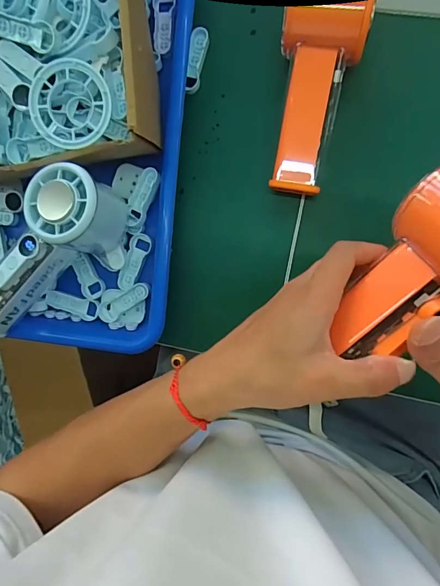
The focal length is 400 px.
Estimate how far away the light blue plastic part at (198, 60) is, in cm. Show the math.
Endpoints: (201, 26), (193, 93)
Real span ≈ 5.6 cm
Span in the image = √((201 - 193)² + (93 - 26)²) = 67 px
Depth = focal length · real span / span in the image = 400 · 5.6 / 67 = 33.4 cm
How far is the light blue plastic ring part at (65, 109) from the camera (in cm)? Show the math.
Endpoints: (69, 57), (69, 149)
Real span ≈ 6.3 cm
Span in the image = 149 - 57 = 92 px
Depth = focal length · real span / span in the image = 400 · 6.3 / 92 = 27.4 cm
